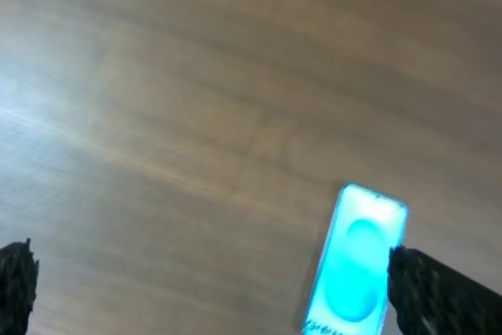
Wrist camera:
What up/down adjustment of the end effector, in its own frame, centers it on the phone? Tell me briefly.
Roughly 224 mm down.

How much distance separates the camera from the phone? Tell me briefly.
That's 345 mm.

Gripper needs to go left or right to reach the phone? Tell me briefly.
Should be right.

